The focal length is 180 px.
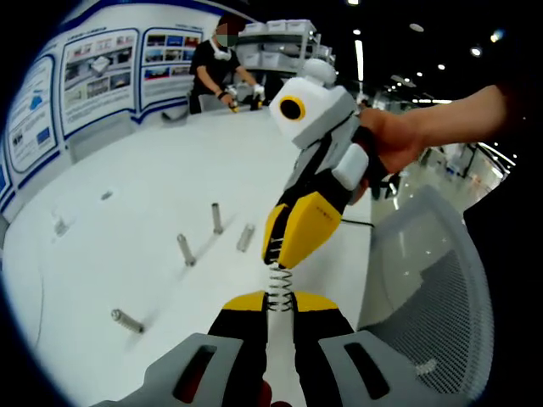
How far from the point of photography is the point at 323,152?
0.16 meters

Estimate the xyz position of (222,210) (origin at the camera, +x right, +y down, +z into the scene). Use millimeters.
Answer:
(-100, 6, 336)

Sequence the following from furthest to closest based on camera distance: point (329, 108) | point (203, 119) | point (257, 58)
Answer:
point (257, 58) > point (203, 119) > point (329, 108)

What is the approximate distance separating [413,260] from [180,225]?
0.41 meters

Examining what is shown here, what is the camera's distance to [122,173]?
1.308ft

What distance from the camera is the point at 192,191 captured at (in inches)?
14.67

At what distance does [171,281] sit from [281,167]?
41.0 centimetres

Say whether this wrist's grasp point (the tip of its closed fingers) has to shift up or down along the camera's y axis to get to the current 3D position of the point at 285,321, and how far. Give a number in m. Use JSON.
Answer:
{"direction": "down", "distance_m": 0.083}

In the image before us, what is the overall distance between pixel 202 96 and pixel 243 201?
1218mm

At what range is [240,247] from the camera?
0.883 ft

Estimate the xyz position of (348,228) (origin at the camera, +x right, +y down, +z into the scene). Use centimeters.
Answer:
(14.7, 4.2, 33.8)

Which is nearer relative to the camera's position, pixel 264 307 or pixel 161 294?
pixel 264 307

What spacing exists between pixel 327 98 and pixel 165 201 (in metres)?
0.35

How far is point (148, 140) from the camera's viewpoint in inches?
24.64

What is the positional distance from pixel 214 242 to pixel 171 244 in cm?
7.3

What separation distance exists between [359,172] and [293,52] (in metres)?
3.63

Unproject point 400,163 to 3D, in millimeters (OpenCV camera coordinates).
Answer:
(145, -51, 166)

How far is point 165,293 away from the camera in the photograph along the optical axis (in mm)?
190

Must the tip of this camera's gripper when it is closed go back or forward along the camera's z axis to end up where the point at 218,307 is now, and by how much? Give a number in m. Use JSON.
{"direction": "forward", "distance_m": 0.078}

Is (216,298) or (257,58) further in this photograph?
(257,58)

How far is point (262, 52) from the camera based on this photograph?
1790 millimetres

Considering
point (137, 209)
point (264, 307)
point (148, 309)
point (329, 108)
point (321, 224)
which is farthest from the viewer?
point (137, 209)

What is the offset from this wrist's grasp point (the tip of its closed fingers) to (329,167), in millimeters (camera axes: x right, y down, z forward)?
(33, -86, 0)

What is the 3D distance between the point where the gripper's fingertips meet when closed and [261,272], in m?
0.14

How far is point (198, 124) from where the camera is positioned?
2.782 feet

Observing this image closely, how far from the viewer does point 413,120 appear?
0.452 feet

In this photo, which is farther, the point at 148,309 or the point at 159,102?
the point at 159,102
